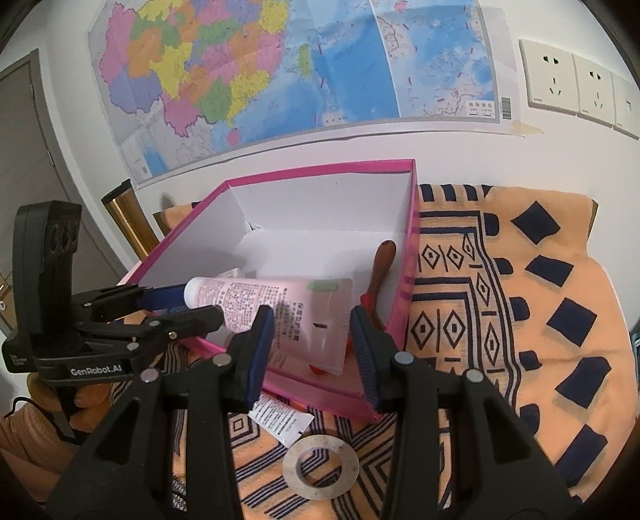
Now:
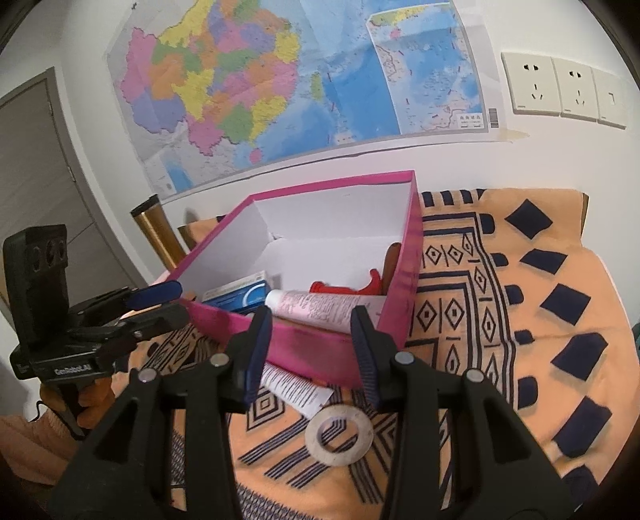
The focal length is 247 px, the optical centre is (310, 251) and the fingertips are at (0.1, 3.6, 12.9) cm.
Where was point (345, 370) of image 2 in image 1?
[331, 389]
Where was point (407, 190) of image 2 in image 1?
[405, 181]
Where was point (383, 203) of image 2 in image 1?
[377, 193]
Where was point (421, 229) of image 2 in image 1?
[418, 226]
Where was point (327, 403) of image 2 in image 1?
[307, 431]
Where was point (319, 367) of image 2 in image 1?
[301, 385]
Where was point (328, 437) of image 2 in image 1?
[308, 468]
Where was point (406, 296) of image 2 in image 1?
[400, 304]
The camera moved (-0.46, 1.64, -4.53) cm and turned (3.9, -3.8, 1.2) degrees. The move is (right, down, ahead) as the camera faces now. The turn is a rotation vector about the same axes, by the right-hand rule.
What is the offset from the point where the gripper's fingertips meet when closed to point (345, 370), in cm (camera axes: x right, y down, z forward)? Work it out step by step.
Same point in image 1: (331, 389)
Lens distortion: too large to triangulate
Estimated depth ≈ 17.7 cm
Right of the camera ≈ 2.8 cm
Down from the camera ≈ 9.4 cm
From the fingertips = (right, down, depth) − fingertips = (2.8, 9.4, 17.7) − (0.1, 3.6, 12.9) = (2.7, 5.8, 4.8) cm
Between the fingers? no
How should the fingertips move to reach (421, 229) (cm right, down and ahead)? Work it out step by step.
Same point in image 1: (418, 226)
Lens distortion: too large to triangulate
Estimated depth ≈ 30.5 cm
Right of the camera ≈ 14.9 cm
Down from the camera ≈ -2.9 cm
From the fingertips = (right, down, depth) − fingertips = (14.9, -2.9, 30.5) − (0.1, 3.6, 12.9) = (14.8, -6.5, 17.6) cm
Between the fingers? no
